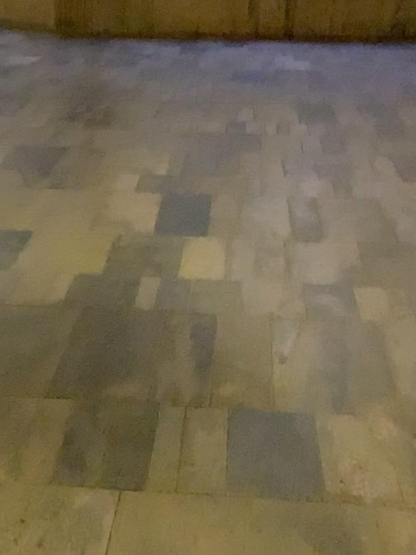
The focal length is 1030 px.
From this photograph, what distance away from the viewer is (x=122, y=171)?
4.58m

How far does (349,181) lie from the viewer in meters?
4.58

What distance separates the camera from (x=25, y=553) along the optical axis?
185 cm

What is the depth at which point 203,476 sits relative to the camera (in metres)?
2.14

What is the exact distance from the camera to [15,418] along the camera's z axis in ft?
7.70

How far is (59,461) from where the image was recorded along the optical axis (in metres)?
2.17

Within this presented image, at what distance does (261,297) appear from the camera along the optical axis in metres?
3.15

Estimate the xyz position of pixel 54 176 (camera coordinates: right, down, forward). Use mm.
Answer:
(-668, -438, 4462)

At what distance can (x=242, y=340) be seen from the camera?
2828 mm

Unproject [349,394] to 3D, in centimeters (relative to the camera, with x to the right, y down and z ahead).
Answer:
(35, 29, 254)

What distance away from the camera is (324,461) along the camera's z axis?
7.28ft
